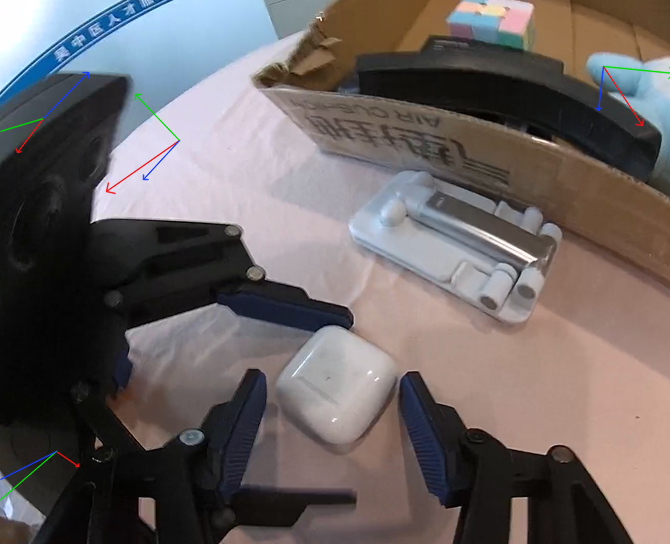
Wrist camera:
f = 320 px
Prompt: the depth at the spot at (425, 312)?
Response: Depth: 0.155 metres.

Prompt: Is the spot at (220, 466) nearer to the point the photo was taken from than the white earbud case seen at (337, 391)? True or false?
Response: true

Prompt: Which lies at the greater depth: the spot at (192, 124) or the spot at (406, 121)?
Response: The spot at (192, 124) is the more distant one.

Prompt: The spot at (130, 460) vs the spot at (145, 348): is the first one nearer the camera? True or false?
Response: true

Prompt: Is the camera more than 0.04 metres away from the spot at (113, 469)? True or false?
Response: true

